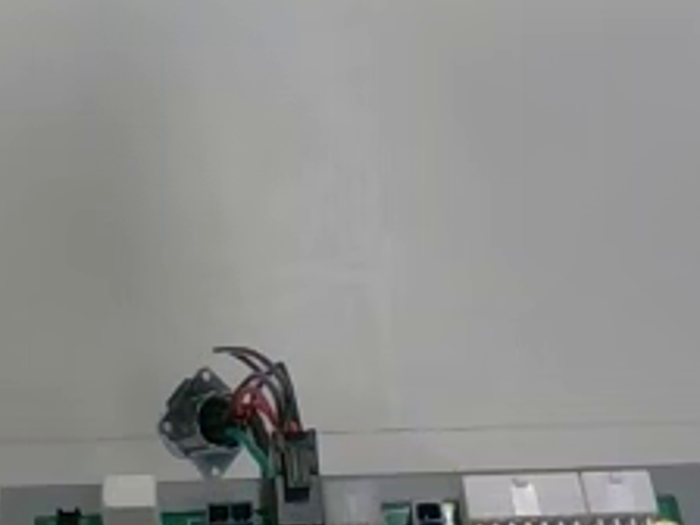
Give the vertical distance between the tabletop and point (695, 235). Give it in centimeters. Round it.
Relative to the tabletop, the height of point (695, 235) is 0 cm.
